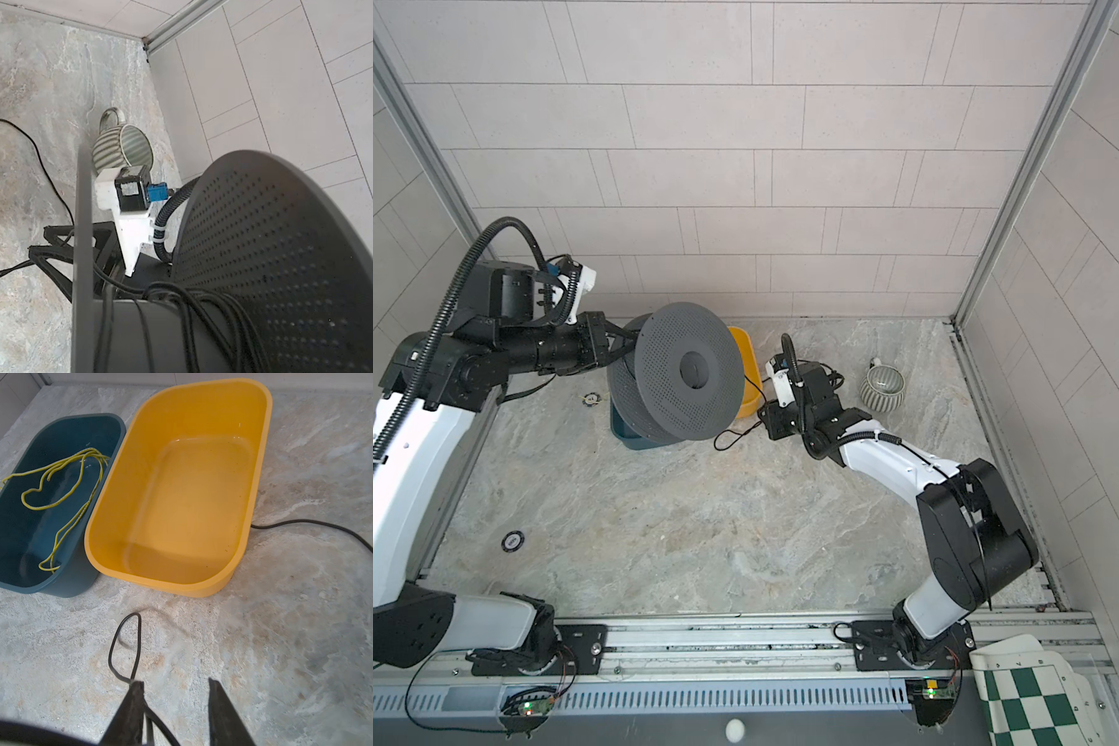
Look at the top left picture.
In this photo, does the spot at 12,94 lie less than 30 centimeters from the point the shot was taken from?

No.

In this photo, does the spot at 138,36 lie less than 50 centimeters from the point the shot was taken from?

No.

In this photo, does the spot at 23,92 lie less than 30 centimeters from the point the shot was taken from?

No.

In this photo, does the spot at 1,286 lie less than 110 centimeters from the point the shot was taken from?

Yes.

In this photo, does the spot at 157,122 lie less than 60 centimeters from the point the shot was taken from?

No.

